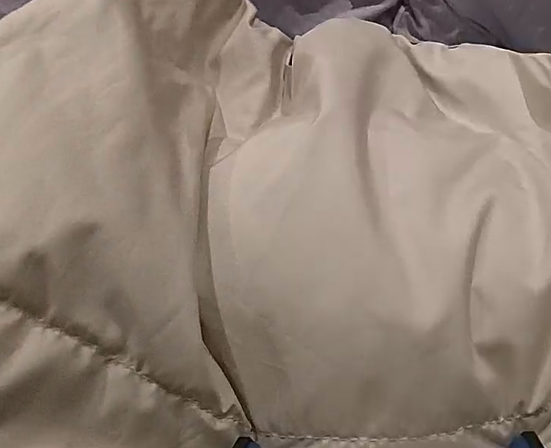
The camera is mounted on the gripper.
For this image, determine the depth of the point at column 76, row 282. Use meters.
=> 0.101
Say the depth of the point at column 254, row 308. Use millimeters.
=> 111
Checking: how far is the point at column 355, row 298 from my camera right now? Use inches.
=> 4.1
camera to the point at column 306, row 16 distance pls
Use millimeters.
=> 361
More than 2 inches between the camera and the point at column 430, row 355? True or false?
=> true
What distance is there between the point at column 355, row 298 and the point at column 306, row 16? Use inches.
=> 12.5
